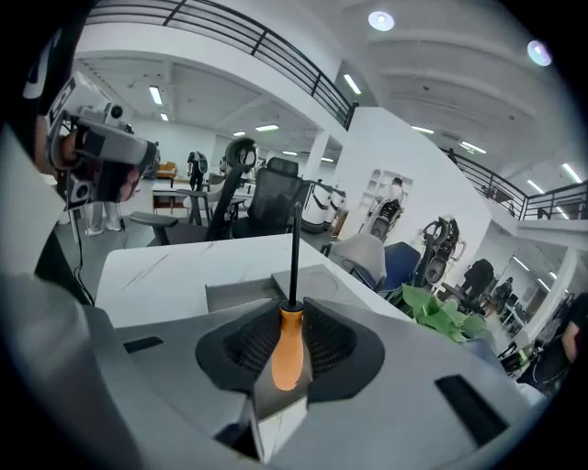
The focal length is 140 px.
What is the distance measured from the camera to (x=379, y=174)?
8.941 feet

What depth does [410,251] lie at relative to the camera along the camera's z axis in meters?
1.135

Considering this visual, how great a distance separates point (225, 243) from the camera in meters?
0.422

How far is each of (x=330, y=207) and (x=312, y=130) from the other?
98.95 inches

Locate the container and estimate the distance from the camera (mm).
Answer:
(242,295), 273 mm

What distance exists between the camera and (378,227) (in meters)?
2.273

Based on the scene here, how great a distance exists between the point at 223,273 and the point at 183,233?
0.758 metres

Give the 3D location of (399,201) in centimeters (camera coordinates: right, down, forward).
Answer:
(191.9, -57.0, 215.6)

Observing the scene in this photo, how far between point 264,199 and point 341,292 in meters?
1.256

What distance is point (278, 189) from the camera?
137.7 centimetres

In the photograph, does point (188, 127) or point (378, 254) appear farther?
point (188, 127)

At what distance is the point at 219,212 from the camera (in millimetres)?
597

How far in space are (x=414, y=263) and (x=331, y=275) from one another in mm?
1232

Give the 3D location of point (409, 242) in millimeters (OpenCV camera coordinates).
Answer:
(2395, 215, 2402)

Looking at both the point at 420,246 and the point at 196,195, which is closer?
the point at 196,195

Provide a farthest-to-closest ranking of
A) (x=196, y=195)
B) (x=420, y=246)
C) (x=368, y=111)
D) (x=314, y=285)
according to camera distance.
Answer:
1. (x=368, y=111)
2. (x=420, y=246)
3. (x=196, y=195)
4. (x=314, y=285)

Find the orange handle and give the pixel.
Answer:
(288, 347)

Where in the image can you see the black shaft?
(295, 253)

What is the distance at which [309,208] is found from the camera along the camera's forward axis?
271.0cm

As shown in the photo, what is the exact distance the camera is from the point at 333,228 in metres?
3.127
